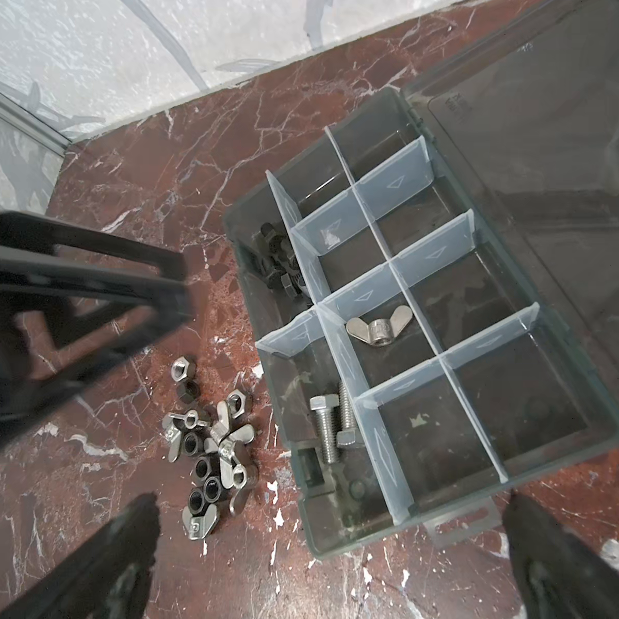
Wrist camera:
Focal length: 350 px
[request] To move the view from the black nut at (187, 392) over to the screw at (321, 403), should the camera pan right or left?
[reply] right
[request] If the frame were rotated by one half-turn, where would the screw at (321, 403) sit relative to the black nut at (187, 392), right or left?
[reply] left
